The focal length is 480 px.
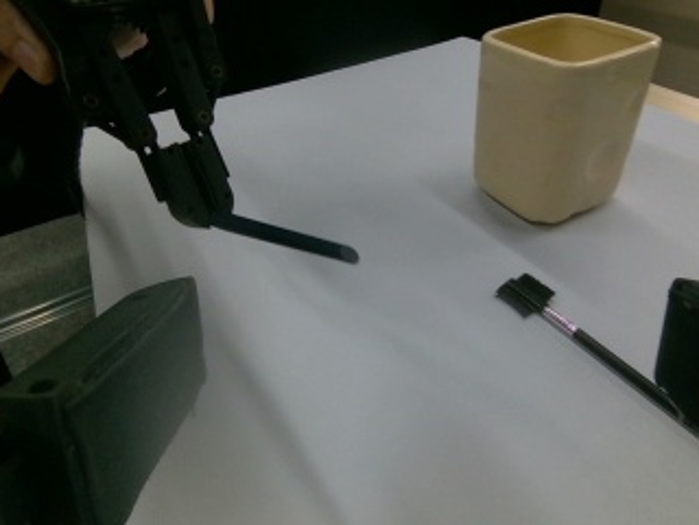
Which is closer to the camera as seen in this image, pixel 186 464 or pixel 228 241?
pixel 186 464

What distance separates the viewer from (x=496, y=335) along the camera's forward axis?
0.814 feet

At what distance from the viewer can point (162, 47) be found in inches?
8.14

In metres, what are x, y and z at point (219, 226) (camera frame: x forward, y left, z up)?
(0.223, 0.059, 0.017)

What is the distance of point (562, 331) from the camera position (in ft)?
0.802

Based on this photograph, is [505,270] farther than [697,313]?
Yes

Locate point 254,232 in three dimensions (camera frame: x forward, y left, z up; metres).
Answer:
(0.225, 0.044, 0.014)

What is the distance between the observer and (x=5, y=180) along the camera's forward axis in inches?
14.59

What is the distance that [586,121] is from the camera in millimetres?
258

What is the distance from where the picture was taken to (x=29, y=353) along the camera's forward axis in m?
1.292

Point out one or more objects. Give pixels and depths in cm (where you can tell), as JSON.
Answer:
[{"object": "small brush", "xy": [527, 294], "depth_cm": 26.2}, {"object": "dark slim stick", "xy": [282, 237]}, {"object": "beige square cup", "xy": [562, 108], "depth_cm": 25.2}]

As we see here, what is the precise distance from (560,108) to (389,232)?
131 mm

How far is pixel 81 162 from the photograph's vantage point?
0.456 metres

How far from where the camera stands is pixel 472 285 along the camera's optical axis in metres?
0.278

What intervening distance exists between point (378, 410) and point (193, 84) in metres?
0.170

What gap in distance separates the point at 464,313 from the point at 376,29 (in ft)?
2.680

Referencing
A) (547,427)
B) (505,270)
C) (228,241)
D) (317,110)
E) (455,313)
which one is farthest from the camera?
(317,110)

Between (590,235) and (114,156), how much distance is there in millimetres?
417
